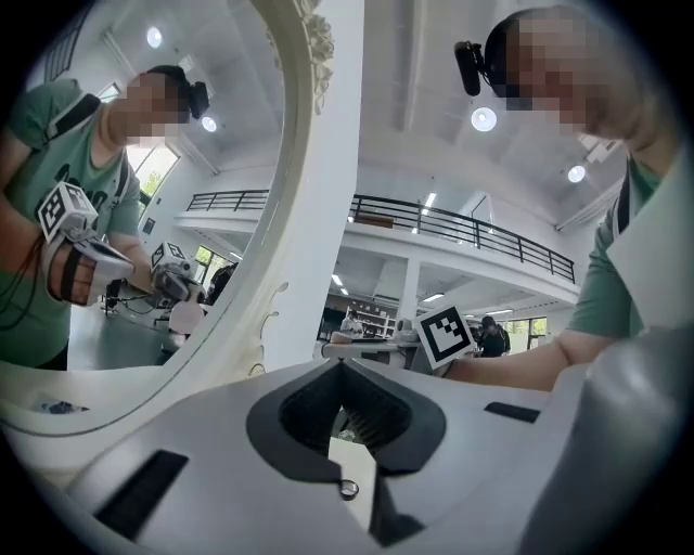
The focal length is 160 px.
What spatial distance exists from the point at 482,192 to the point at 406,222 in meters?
2.888

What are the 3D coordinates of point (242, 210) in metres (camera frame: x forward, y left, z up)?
(3.600, 2.639, 1.719)

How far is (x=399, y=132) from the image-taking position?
3.225 meters

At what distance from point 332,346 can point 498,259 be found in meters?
3.842

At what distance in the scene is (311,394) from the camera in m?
0.073

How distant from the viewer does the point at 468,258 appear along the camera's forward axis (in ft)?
8.668

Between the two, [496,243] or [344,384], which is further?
[496,243]

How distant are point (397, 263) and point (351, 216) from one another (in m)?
1.359

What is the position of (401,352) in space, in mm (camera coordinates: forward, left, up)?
(187, -69, -93)

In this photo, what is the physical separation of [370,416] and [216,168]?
752.5 cm

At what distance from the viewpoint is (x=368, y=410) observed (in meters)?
0.076

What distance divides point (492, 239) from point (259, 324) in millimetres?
4520

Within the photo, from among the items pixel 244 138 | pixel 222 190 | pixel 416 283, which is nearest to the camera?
pixel 416 283

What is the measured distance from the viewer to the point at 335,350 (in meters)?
0.205

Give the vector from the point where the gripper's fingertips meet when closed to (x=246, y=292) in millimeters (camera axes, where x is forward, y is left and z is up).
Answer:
(120, 161, 32)

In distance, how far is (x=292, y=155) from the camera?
26.4 cm

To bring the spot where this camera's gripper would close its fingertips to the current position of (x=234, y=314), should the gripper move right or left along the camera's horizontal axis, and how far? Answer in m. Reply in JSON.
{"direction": "left", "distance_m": 0.170}

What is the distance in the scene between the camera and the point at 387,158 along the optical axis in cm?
367.8

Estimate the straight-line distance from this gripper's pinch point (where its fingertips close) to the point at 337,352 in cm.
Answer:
10.5

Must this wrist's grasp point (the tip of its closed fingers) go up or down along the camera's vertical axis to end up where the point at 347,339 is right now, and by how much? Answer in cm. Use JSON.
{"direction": "down", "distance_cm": 3.4}

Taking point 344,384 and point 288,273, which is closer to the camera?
point 344,384

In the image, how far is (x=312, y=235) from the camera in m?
0.441

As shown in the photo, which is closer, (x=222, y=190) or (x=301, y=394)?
(x=301, y=394)

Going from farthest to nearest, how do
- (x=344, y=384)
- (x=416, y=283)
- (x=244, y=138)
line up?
(x=244, y=138) > (x=416, y=283) > (x=344, y=384)

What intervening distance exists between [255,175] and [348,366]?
19.371 ft

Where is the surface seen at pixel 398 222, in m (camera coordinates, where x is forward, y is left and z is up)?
(3.174, -1.069, 1.137)

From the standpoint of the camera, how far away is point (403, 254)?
2755 millimetres
